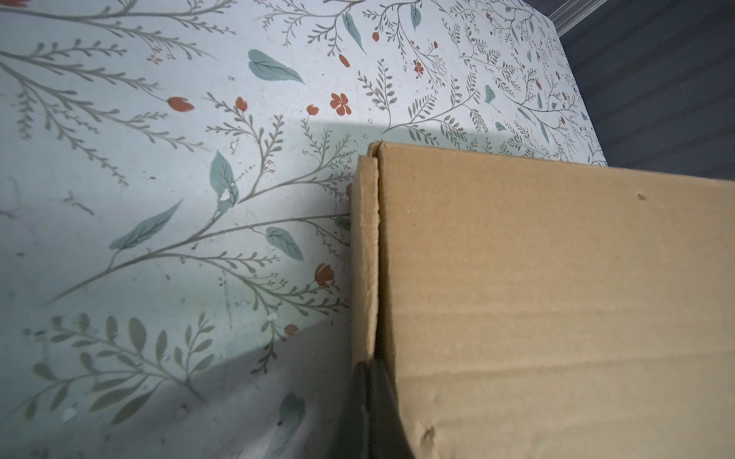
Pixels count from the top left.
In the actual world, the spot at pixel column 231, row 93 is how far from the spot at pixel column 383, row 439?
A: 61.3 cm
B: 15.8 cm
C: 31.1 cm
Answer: B: 15.8 cm
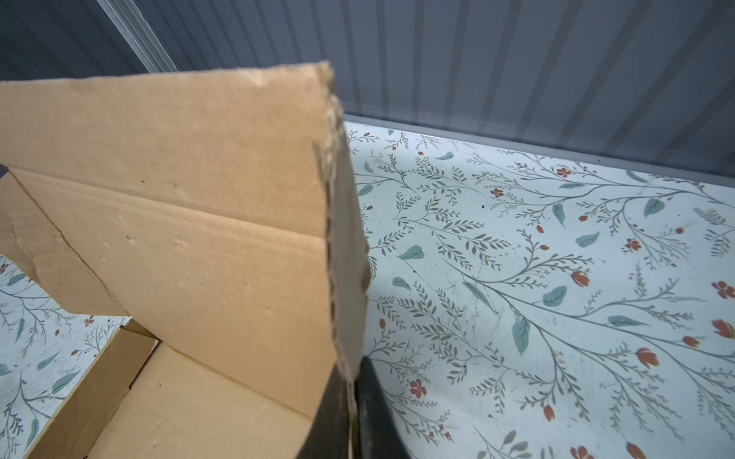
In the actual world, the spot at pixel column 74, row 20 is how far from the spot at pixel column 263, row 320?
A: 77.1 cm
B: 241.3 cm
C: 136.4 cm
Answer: A: 77.1 cm
